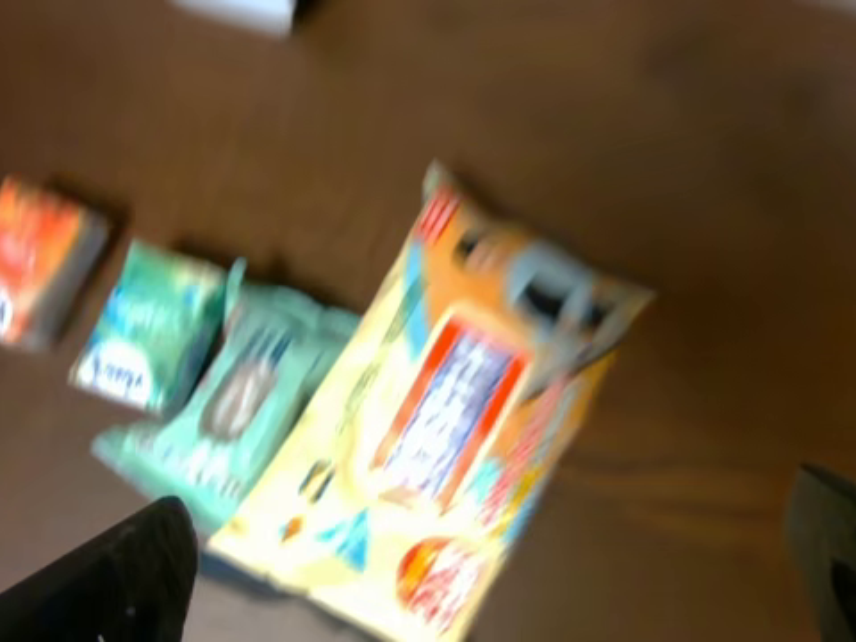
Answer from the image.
**what's the side-to-side gap from the fingers to the orange packet @ <27, 259>
Measure in centimeters.**
22.5 to the left

